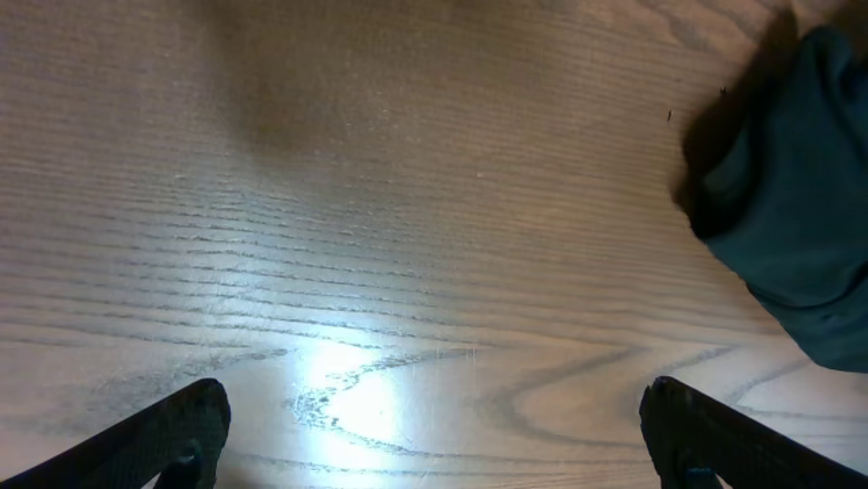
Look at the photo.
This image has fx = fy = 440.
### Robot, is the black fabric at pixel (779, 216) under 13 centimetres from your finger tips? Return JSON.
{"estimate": false}

